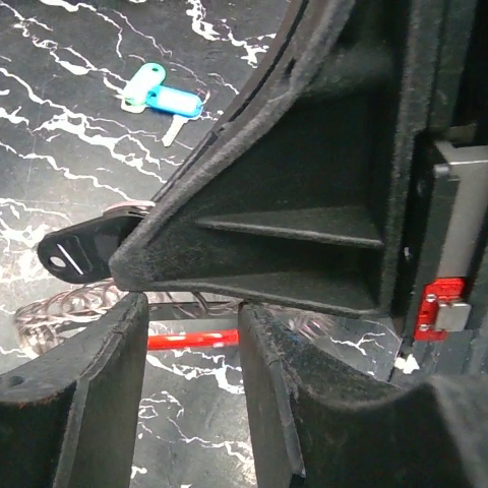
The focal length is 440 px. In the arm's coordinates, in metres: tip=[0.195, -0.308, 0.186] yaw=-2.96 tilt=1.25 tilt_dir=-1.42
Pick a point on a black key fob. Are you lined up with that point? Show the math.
Black key fob: pixel (75, 249)
Spot straight below the gripper: (191, 300)
Gap right in the image ≈ -0.037 m
Gap up in the image ≈ 0.013 m
Image right, in the arm's axes = (cos(yaw), sin(yaw)) = (cos(-2.96), sin(-2.96)) = (-0.984, -0.181)
Image up, in the arm's axes = (-sin(yaw), cos(yaw)) = (0.181, -0.984)
Move = gap right × image right + gap up × image up = -0.037 × (-0.984, -0.181) + 0.013 × (0.181, -0.984) = (0.039, -0.006) m
Target = tip + move = (0.195, -0.308) + (0.039, -0.006) = (0.234, -0.314) m
Distance to move = √(0.039² + (-0.006)²) = 0.039 m
Lined up (within 0.02 m)? 0.039 ≥ 0.02, so no
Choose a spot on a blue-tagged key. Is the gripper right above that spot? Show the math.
Blue-tagged key: pixel (172, 101)
Spot straight below the gripper: (191, 300)
Gap right in the image ≈ -0.006 m
Gap up in the image ≈ 0.212 m
Image right, in the arm's axes = (cos(yaw), sin(yaw)) = (cos(-2.96), sin(-2.96)) = (-0.984, -0.181)
Image up, in the arm's axes = (-sin(yaw), cos(yaw)) = (0.181, -0.984)
Move = gap right × image right + gap up × image up = -0.006 × (-0.984, -0.181) + 0.212 × (0.181, -0.984) = (0.044, -0.208) m
Target = tip + move = (0.195, -0.308) + (0.044, -0.208) = (0.239, -0.516) m
Distance to move = √(0.044² + (-0.208)²) = 0.213 m
Lined up (within 0.02 m)? 0.213 ≥ 0.02, so no
